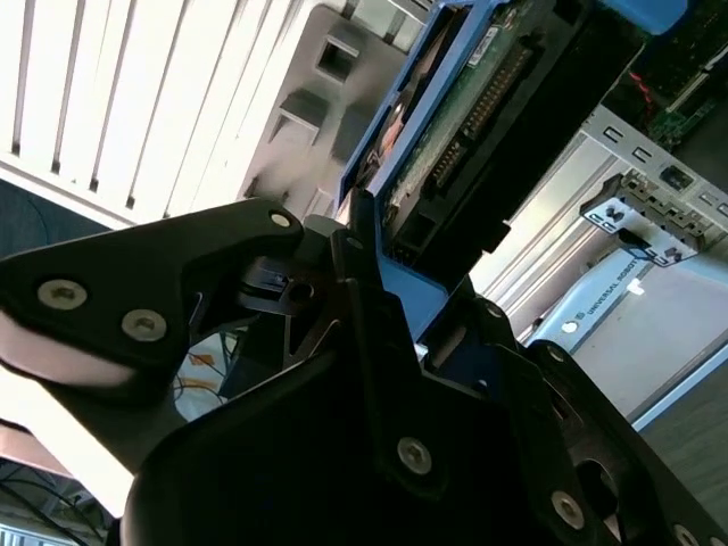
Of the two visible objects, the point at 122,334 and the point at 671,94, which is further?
the point at 671,94

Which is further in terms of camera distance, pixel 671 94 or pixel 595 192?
pixel 595 192

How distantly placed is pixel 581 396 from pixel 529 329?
18.39 inches

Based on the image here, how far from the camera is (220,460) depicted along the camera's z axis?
6.0 centimetres

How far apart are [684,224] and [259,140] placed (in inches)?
14.19

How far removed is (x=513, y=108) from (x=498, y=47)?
0.056 feet

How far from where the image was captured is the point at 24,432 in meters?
0.08

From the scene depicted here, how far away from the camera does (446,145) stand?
0.410 feet

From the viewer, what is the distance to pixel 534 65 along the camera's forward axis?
111 mm

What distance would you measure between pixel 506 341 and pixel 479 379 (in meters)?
0.02

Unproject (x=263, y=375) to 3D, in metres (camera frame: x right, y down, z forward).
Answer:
(-0.291, 0.307, 1.312)

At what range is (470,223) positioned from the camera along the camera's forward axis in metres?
0.13

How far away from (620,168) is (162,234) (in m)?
0.46

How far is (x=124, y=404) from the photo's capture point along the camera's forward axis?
0.07 m

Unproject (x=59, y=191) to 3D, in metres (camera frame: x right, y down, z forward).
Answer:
(-0.329, -0.085, 0.482)

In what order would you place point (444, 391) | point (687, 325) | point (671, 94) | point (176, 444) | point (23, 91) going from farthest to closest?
point (687, 325)
point (23, 91)
point (671, 94)
point (444, 391)
point (176, 444)

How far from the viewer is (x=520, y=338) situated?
0.56m

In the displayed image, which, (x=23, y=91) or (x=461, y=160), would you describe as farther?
(x=23, y=91)

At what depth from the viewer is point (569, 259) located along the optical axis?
49.2cm

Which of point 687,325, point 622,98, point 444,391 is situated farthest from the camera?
point 687,325

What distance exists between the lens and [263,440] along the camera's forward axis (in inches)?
2.57

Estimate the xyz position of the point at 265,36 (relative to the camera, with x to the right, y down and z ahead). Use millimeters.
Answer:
(-84, -201, 384)
